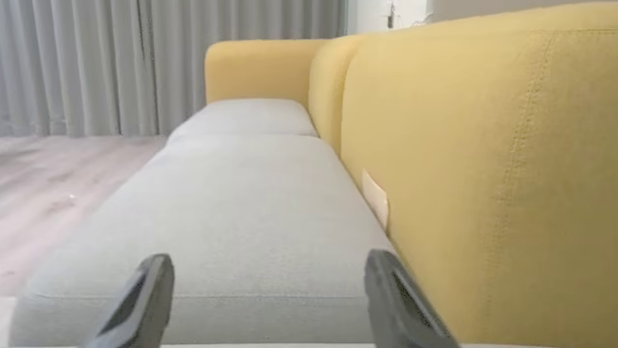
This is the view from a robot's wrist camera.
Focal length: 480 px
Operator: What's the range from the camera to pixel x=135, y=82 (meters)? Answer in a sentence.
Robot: It's 3.65 m away.
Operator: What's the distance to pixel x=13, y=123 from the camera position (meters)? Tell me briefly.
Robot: Around 3.60 m.
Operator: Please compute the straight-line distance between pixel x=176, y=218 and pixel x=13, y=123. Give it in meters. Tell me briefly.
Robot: About 3.56 m apart.
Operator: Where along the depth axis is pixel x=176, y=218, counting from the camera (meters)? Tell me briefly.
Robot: Depth: 0.76 m.
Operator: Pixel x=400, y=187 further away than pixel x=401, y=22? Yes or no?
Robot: no
